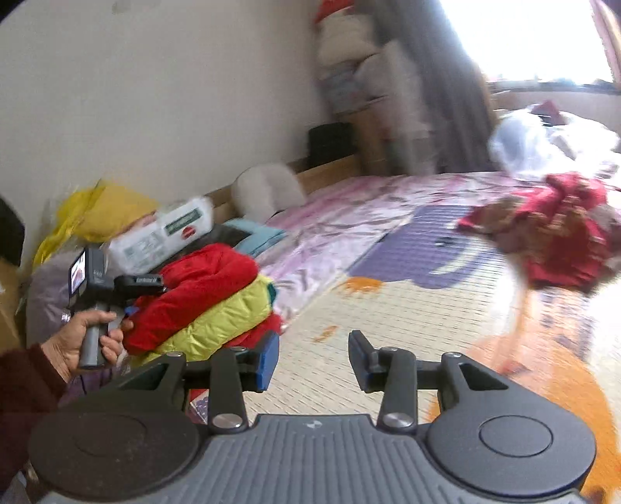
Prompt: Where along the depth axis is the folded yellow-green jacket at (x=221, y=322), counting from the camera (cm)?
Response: 43.4cm

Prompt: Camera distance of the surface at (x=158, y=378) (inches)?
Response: 3.0in

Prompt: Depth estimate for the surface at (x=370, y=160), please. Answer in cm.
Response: 191.6cm

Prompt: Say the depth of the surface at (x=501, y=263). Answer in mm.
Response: 500mm

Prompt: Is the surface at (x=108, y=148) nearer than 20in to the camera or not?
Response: nope

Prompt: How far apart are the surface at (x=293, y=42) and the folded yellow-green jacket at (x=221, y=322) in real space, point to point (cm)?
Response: 202.7cm

